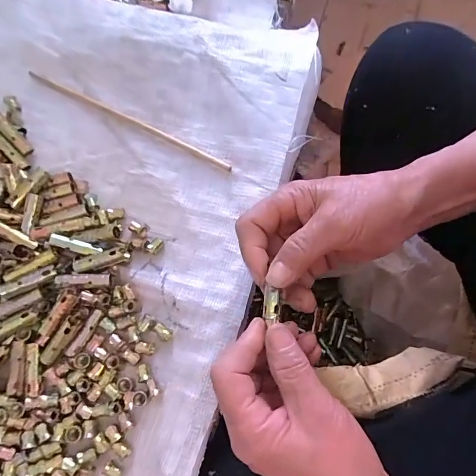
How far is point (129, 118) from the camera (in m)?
0.34
